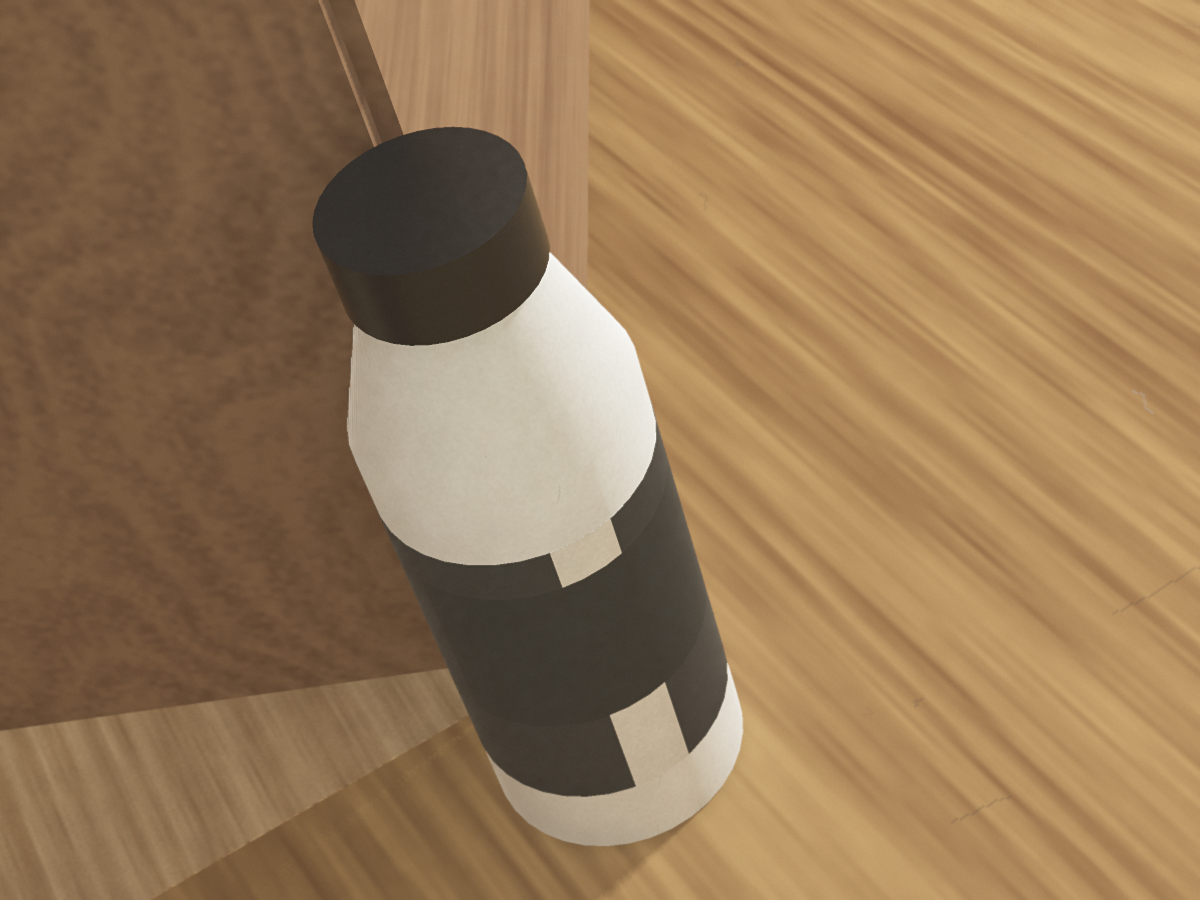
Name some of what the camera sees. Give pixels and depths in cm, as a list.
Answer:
- bottle (527, 491): 30.3 cm

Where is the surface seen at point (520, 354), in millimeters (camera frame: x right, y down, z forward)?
(-11, -13, 296)

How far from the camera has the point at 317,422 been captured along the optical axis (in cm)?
35.3

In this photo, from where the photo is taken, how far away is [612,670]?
13.13 inches

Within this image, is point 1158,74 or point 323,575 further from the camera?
point 1158,74

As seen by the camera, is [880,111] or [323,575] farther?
[880,111]

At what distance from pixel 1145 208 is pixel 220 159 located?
8.29 inches

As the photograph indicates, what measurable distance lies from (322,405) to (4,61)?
7.8 centimetres

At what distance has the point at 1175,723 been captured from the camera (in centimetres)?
35.8

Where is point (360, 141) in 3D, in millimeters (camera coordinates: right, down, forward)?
(-34, -44, 311)

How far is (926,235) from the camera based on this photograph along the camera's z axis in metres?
0.452

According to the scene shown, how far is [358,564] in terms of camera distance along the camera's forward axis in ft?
1.243

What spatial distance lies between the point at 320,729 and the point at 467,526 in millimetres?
104

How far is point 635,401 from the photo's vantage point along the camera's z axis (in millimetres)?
312

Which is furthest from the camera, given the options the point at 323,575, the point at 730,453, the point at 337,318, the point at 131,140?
the point at 730,453

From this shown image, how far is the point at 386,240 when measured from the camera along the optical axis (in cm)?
28.7

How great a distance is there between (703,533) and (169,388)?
11.1cm

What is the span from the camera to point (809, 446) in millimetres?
418
